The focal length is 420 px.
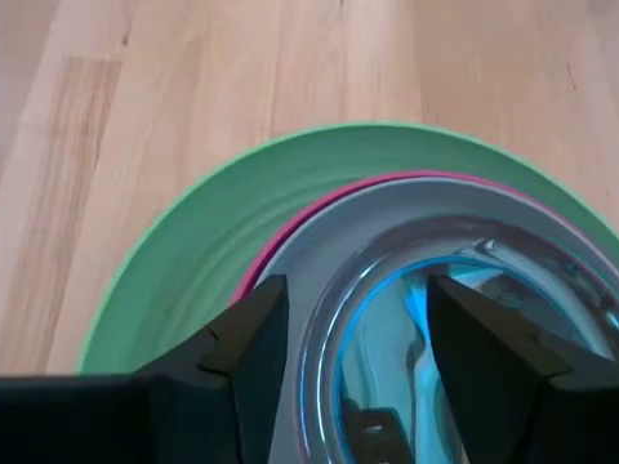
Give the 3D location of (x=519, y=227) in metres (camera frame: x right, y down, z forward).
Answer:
(0.093, -0.002, 0.185)

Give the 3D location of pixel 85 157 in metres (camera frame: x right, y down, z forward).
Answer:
(-0.119, -0.039, 0.224)

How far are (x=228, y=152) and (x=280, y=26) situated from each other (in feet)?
0.345

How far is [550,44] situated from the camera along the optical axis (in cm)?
29.7

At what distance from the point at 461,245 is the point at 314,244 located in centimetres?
6.5

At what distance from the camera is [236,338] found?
71mm

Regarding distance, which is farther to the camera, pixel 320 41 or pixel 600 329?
pixel 320 41

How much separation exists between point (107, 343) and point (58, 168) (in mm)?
117

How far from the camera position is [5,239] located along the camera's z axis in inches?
7.90

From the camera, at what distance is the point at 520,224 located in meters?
0.185

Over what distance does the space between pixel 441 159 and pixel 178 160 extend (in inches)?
5.41

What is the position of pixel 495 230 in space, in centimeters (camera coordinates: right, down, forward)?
(8.2, -0.1, 18.4)

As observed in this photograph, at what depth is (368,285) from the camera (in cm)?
16.8

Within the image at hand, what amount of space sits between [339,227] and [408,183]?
1.47 inches

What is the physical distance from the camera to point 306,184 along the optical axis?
19.7 cm

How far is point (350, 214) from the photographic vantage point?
0.174 metres

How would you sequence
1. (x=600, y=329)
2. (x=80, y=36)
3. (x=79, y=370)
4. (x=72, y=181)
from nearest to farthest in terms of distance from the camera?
(x=79, y=370)
(x=600, y=329)
(x=72, y=181)
(x=80, y=36)

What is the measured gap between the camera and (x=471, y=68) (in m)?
0.281

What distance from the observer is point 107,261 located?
0.658ft

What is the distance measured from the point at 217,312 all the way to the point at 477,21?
273 millimetres

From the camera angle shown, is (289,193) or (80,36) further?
(80,36)

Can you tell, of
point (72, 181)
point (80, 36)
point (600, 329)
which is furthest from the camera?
point (80, 36)

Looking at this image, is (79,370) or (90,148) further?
(90,148)
